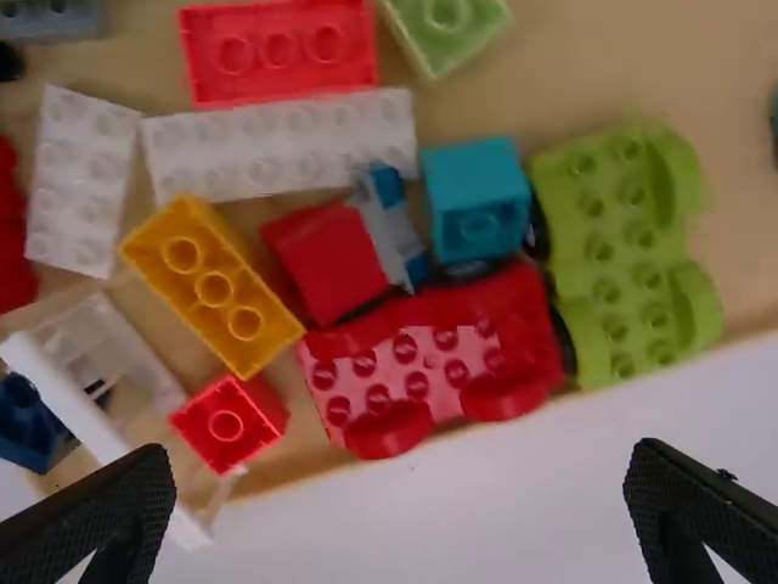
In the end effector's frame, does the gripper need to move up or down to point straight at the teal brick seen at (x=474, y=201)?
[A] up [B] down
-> A
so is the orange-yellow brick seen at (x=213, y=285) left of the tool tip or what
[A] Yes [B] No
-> A
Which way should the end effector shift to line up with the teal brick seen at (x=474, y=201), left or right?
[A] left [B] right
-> B
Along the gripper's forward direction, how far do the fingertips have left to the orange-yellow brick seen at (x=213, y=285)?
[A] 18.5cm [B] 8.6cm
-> B
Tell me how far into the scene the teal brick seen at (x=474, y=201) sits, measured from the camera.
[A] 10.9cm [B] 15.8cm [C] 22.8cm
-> B
